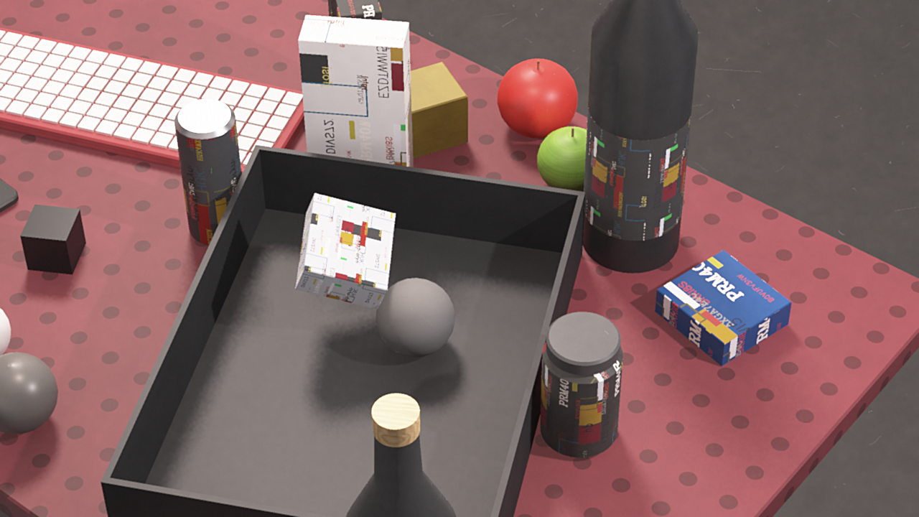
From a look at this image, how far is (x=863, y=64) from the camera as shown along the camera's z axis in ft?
9.706

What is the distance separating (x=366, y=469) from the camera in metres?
1.602

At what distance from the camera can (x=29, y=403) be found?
1595 millimetres

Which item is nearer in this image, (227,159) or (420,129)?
(227,159)

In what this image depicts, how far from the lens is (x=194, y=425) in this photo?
1.637 metres

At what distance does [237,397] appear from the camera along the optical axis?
1659mm

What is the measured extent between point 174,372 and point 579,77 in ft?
4.671

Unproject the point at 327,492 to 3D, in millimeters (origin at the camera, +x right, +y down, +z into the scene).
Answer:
(-105, 186, 1585)

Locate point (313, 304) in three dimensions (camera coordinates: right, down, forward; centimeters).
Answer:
(-12.8, 4.0, 173.8)

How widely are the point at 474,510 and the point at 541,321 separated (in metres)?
0.216

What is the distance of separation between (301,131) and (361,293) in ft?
1.002

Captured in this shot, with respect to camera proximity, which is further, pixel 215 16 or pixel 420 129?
pixel 215 16

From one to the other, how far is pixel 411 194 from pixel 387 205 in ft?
0.091

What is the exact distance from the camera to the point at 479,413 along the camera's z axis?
164.4 cm

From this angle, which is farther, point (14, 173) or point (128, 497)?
point (14, 173)

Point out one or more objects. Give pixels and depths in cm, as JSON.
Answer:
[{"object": "ball", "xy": [415, 317], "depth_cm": 164.5}, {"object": "keyboard", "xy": [128, 100], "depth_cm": 192.0}]

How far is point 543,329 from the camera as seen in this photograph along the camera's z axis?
161.3 centimetres

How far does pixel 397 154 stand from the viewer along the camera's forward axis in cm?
180.3
